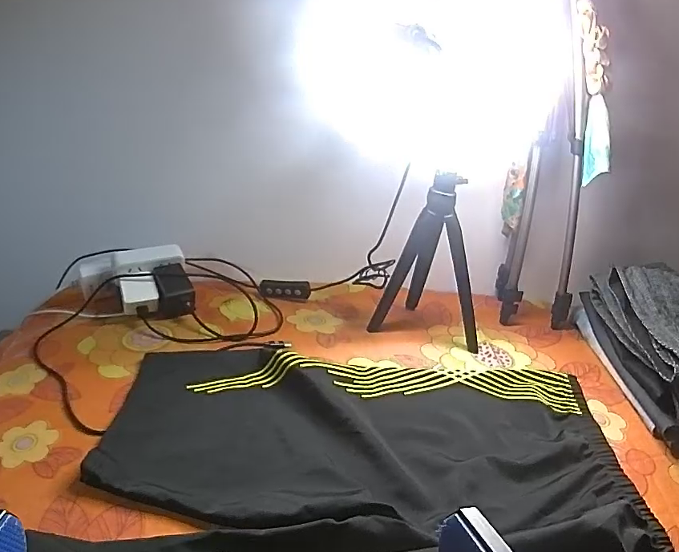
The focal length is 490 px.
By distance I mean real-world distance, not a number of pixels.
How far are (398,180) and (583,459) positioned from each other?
1.368ft

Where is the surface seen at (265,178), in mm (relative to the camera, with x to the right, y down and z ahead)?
(-95, -132, 649)

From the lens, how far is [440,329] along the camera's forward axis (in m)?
0.605

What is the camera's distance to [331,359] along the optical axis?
516 mm

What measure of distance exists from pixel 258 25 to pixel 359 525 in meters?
0.573

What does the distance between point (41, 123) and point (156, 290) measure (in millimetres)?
318

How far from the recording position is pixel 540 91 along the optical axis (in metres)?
0.559

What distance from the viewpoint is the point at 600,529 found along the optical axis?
27.1 centimetres

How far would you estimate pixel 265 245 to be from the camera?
0.685 m

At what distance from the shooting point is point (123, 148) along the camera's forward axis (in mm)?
622

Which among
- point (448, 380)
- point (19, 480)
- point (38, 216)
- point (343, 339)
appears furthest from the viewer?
point (38, 216)

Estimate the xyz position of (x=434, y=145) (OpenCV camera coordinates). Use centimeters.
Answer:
(10.6, -14.3, 51.8)

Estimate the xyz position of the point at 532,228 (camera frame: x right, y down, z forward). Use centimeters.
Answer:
(28.4, -7.8, 68.1)

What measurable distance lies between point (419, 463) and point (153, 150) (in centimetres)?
52.0

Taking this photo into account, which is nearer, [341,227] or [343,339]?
[343,339]

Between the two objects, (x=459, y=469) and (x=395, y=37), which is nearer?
(x=459, y=469)

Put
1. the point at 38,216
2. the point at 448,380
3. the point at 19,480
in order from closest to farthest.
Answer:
the point at 19,480
the point at 448,380
the point at 38,216

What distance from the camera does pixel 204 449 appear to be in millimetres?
365

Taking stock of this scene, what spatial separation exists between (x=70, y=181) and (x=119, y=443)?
447 mm

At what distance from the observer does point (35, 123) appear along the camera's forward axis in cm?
59.7

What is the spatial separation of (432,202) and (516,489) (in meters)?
0.308

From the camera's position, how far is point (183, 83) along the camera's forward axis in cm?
59.6

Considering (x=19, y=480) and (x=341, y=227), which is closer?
(x=19, y=480)
